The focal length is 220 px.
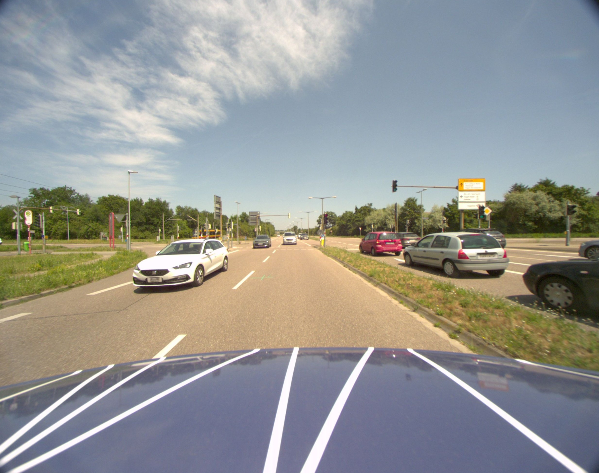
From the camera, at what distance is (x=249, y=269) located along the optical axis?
10.6 metres

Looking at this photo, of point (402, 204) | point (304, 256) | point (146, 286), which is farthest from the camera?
point (402, 204)

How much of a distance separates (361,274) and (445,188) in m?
20.4

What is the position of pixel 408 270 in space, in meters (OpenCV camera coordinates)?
(4.36, 1.38, 8.96)

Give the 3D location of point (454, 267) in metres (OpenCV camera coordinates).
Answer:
(4.70, 0.94, 6.78)

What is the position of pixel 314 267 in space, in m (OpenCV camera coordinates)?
(0.67, 1.47, 10.33)

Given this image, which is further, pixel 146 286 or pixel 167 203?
pixel 167 203

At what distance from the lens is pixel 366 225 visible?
6399 cm

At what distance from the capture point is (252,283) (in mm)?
7599

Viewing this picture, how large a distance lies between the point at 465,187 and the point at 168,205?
7879 centimetres

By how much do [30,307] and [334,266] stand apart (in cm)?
994

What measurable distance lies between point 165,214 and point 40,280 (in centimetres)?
7252

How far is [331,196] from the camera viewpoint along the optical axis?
45800 millimetres

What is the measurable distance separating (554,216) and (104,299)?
61512 millimetres

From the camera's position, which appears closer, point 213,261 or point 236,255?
point 213,261

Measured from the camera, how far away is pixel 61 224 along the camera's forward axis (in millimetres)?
60664

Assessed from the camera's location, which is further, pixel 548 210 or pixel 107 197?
pixel 107 197

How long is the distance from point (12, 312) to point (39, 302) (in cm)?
80

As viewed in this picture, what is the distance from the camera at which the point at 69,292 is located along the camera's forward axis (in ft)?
22.9

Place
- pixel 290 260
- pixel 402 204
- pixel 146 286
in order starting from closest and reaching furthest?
pixel 146 286 → pixel 290 260 → pixel 402 204

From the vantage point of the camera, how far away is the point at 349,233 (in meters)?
78.3

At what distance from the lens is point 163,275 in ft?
19.7

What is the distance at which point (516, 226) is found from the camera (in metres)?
44.8
